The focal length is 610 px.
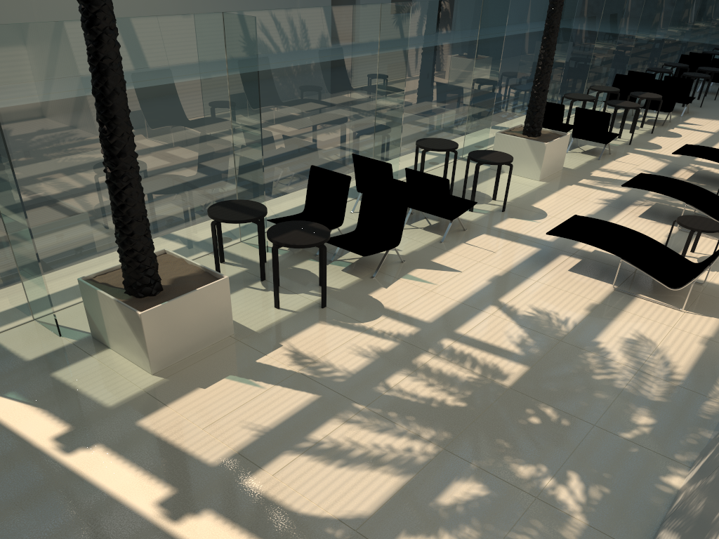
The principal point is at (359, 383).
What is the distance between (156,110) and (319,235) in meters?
2.18

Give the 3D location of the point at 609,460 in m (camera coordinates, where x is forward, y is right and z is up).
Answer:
(4.95, 2.02, -0.63)

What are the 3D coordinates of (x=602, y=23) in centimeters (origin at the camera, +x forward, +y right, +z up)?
(1433, 568, 842)

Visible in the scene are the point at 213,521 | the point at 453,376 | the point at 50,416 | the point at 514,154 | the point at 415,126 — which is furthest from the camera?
the point at 514,154

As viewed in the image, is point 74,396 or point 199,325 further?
point 199,325

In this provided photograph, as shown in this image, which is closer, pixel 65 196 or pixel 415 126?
pixel 65 196

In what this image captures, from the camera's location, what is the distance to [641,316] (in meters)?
6.95

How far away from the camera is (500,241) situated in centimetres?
856

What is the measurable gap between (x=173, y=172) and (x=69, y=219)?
1331mm

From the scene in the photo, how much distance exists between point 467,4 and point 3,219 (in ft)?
26.8

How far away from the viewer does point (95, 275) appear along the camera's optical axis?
5880 millimetres

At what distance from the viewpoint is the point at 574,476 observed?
4.78 m

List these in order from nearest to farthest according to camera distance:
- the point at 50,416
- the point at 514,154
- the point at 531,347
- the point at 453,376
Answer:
1. the point at 50,416
2. the point at 453,376
3. the point at 531,347
4. the point at 514,154

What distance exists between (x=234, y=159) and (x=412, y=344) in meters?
3.43

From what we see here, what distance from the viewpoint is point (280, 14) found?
23.8ft

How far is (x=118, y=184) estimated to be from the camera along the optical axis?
5.00 meters

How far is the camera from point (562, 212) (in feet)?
31.6

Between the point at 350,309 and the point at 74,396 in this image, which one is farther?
the point at 350,309

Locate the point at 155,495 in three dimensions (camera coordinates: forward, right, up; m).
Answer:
(4.45, -1.48, -0.81)

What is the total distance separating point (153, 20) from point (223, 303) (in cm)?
293

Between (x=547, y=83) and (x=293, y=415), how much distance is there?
847cm

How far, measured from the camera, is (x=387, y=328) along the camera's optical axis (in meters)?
6.52

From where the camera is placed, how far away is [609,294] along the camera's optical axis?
7363 millimetres
